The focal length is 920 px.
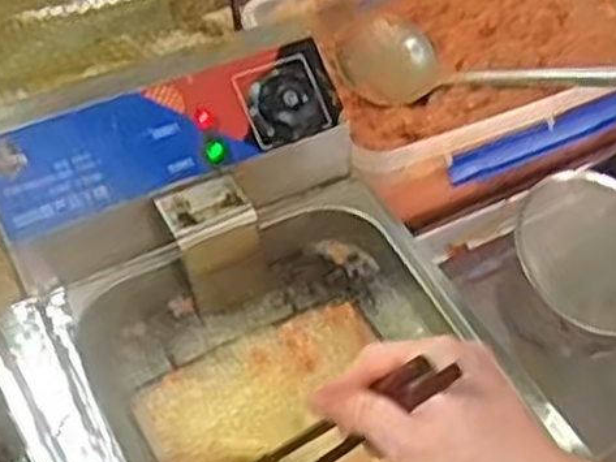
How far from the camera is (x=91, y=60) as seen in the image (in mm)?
977

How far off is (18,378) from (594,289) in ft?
1.646

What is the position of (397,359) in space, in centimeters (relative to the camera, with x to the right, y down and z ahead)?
(4.7, 6.8, 48.0)

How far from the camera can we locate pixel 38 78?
3.165ft

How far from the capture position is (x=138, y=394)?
67.2cm

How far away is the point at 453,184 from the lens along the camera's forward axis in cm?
87.3

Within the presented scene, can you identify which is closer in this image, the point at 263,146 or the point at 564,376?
the point at 263,146

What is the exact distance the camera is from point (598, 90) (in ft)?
2.781

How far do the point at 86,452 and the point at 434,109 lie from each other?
478mm

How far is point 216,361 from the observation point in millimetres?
682

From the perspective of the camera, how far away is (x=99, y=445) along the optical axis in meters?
0.613

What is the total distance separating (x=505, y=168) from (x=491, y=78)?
3.62 inches

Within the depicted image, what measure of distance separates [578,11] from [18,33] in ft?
1.814

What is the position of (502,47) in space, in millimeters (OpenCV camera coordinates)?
(200, -189, 932)

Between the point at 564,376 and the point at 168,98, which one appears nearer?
the point at 168,98

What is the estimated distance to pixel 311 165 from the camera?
760mm

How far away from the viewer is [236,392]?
0.660 meters

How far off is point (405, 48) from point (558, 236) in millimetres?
270

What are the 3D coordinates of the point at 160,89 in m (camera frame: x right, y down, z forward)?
(-0.103, -0.102, 0.690)

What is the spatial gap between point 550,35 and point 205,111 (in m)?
0.416
